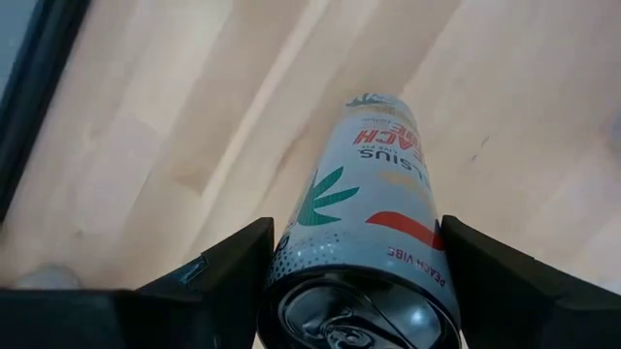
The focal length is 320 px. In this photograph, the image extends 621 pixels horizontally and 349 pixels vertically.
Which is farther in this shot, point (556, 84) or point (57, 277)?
point (57, 277)

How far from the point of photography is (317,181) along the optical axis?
114 millimetres

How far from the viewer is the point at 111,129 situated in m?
0.260

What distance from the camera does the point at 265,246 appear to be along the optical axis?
9.4cm

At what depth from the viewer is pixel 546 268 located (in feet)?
0.221

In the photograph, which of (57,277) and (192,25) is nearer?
(192,25)

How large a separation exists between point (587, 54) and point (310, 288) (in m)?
0.274

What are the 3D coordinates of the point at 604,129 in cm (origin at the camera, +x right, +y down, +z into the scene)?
(22.0, -3.7, 23.5)

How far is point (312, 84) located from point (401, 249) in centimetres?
18.9

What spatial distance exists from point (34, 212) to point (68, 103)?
0.350 feet

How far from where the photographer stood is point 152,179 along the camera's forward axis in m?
0.267

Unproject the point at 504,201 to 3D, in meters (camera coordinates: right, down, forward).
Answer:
(0.153, 0.019, 0.250)

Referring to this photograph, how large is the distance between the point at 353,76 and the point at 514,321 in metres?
0.208

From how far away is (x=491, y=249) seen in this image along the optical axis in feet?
0.250

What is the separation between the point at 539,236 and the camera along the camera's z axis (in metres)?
0.253

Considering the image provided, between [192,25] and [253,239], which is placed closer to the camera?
[253,239]

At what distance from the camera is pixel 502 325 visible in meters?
0.067
